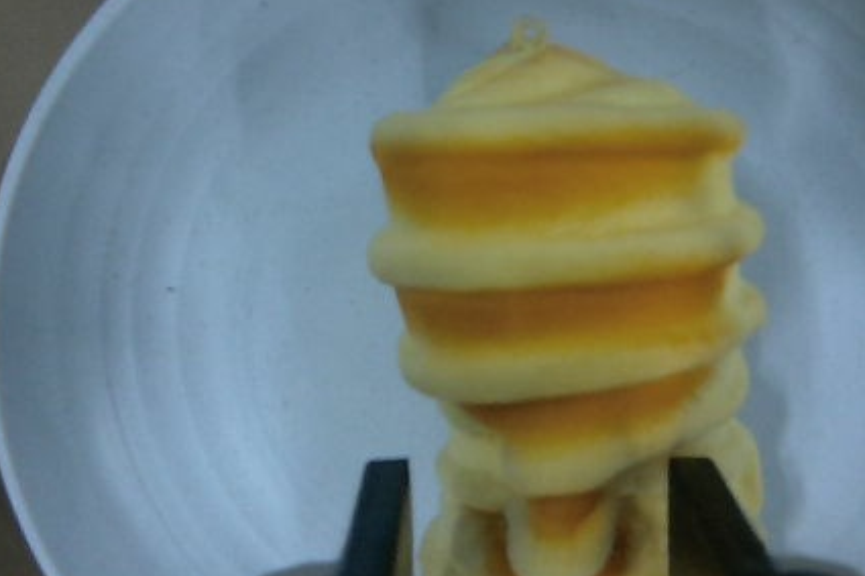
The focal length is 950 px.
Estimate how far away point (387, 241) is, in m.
0.148
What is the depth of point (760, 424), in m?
0.191
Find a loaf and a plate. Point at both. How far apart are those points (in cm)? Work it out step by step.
Loaf: pixel (556, 277), depth ~ 13.5 cm
Plate: pixel (220, 257), depth ~ 18.9 cm
Difference in the image plane ~ 6.2 cm
Depth difference = 18.9 - 13.5 = 5.4 cm
Total distance = sqrt(difference in the image plane**2 + depth difference**2) = sqrt(6.2**2 + 5.4**2) = 8.2 cm
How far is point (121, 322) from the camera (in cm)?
18.8
